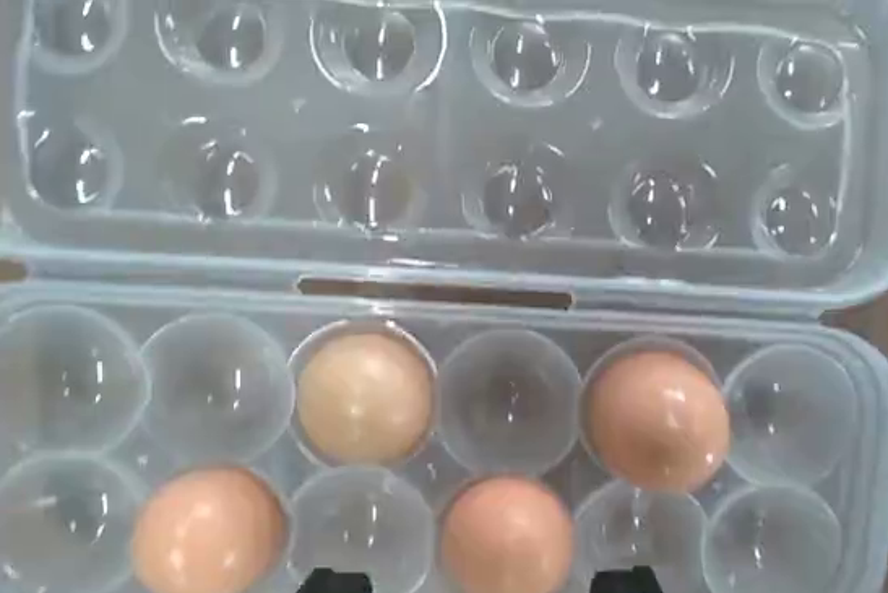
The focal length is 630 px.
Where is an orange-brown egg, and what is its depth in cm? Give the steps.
Pixel: (655, 411)
Endpoints: (585, 420), (728, 420)
Span in the image = 728 - 585 = 143 px
True span ≈ 4.4 cm
Depth = focal length × true span / span in the image = 630 × 4.4 / 143 = 19.4 cm
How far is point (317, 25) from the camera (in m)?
0.196
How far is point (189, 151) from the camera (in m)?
0.197
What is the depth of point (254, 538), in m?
0.194
